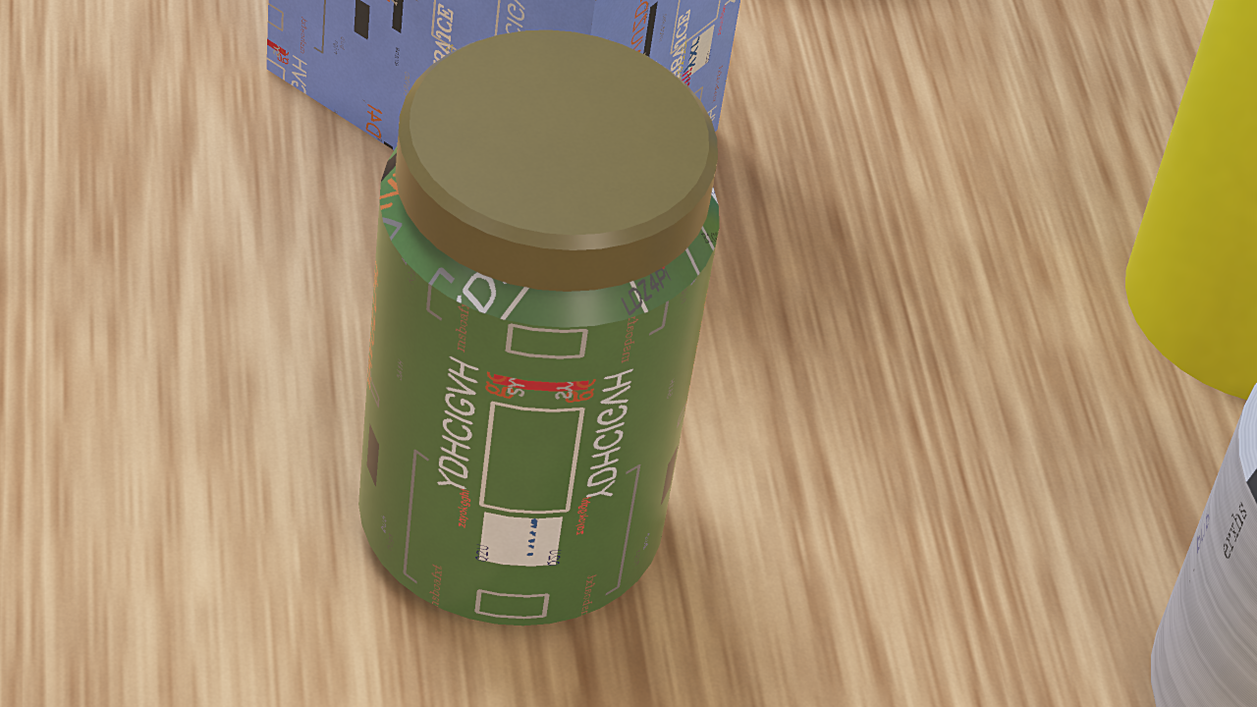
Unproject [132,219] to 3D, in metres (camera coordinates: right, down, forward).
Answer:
(-0.118, -0.032, 0.709)

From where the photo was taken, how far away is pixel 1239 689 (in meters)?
0.60

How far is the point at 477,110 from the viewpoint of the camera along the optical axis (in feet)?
1.88

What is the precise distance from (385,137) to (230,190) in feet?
0.14

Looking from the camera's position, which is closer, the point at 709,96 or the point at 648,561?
the point at 648,561

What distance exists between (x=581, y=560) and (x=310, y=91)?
17.8cm

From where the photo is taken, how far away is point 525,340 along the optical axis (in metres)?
0.57

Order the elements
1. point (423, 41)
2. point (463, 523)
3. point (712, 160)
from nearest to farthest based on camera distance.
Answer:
point (712, 160) < point (463, 523) < point (423, 41)

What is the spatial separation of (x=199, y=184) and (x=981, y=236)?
192 millimetres

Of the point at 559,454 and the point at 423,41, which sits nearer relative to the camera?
the point at 559,454

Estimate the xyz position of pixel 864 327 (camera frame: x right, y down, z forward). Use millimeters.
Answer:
(56, -6, 712)

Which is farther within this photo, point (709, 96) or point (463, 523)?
point (709, 96)

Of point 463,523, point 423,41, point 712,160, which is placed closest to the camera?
point 712,160

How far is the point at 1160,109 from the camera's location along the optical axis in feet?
2.55

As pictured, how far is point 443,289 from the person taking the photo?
1.861 ft

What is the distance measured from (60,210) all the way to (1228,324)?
27.7cm

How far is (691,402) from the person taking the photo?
68.9 cm

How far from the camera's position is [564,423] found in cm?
58.5

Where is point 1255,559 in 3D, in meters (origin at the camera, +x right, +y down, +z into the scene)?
(0.123, 0.040, 0.582)

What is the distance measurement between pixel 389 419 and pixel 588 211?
0.247 feet

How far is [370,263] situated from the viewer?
70.8 cm

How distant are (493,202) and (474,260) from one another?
0.47 inches

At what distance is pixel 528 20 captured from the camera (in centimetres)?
67.5
